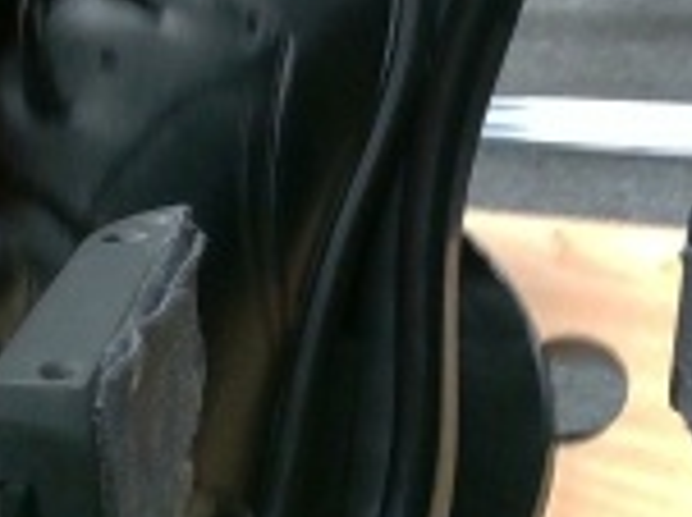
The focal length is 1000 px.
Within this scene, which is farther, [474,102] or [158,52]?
[474,102]

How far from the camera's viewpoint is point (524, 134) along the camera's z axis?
1444 mm

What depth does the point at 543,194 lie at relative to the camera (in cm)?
137.1

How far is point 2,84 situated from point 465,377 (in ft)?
0.76

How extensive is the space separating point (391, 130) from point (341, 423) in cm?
7.7

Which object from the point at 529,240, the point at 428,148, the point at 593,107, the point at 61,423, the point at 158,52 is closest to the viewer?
the point at 61,423

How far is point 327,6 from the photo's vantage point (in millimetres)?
248

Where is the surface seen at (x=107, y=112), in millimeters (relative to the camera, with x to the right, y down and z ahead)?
(-54, -33, 226)

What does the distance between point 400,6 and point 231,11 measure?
5.1cm

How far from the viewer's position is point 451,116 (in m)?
0.27

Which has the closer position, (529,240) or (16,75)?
(16,75)

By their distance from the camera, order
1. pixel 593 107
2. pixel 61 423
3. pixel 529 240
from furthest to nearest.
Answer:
pixel 593 107
pixel 529 240
pixel 61 423

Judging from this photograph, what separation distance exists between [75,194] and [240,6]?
0.06m

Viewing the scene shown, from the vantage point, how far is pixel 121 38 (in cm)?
22.9

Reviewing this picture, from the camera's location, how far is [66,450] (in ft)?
0.23

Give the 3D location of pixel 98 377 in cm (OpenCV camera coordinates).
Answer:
(-1.7, 0.8, 7.0)

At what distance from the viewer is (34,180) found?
224 mm

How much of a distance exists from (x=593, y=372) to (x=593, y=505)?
0.186 ft

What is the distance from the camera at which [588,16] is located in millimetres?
1559

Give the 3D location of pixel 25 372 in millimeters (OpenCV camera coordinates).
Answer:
(-22, 8, 70)

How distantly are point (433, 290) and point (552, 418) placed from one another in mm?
141

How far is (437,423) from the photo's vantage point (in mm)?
259

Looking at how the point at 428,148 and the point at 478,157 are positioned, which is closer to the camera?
the point at 428,148
